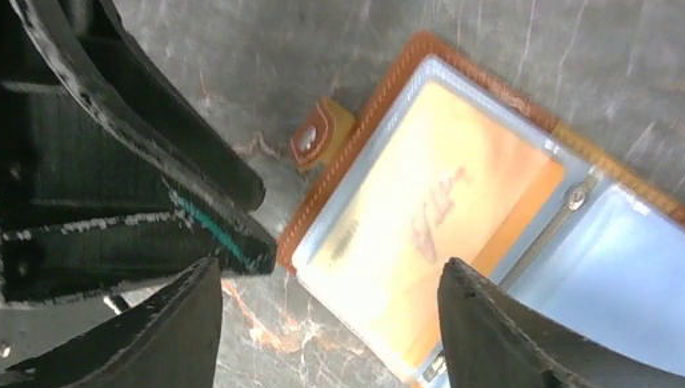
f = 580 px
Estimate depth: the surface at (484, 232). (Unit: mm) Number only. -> 187
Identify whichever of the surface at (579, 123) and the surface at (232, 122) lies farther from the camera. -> surface at (232, 122)
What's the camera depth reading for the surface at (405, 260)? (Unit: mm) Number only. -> 199
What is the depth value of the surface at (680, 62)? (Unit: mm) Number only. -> 170
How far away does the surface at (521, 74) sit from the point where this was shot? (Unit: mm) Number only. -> 193
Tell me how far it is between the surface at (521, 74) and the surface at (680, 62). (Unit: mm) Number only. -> 46
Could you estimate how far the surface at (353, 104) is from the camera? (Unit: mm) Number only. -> 225
